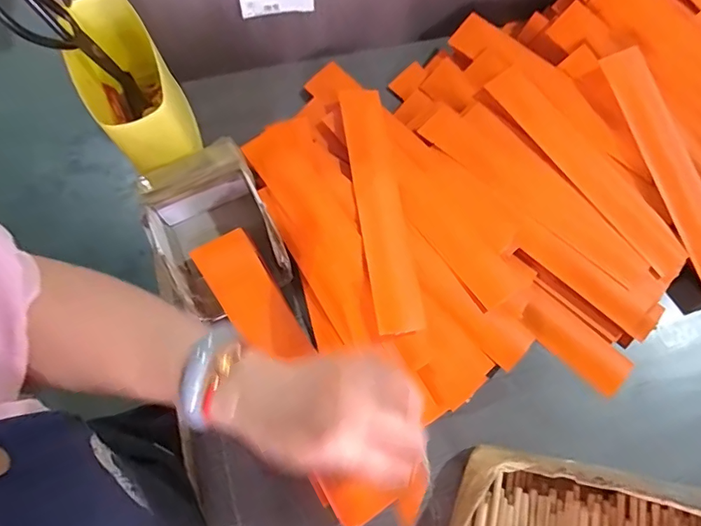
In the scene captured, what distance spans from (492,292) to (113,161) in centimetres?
119.3

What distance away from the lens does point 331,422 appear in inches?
10.33

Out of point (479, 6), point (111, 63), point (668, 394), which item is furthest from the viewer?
point (479, 6)

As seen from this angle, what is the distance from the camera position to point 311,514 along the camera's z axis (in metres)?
0.40

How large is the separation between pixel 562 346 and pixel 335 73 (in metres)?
0.39

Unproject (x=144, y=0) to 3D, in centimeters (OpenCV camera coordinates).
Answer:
(-19.6, -25.3, 48.9)

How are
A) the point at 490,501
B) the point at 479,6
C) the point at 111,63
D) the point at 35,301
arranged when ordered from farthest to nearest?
the point at 479,6, the point at 111,63, the point at 490,501, the point at 35,301

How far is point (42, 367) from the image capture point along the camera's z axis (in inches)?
12.34

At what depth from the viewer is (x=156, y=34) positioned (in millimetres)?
528

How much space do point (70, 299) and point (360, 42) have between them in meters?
0.43

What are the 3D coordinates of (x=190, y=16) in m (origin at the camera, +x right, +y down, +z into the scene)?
(-0.160, -0.251, 0.510)

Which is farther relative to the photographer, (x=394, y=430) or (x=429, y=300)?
(x=429, y=300)

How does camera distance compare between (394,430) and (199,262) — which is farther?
(199,262)

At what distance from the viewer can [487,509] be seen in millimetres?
357

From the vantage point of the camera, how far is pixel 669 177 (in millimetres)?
449

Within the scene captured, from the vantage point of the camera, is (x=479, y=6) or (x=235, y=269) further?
(x=479, y=6)

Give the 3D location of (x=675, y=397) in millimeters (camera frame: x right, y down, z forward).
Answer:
(322, 134, 419)

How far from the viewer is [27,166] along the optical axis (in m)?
1.37

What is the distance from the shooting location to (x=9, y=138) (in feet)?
4.42

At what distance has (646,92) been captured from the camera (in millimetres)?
458

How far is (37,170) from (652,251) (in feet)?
4.86

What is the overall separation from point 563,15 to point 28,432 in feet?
1.98

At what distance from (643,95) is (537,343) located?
0.929ft
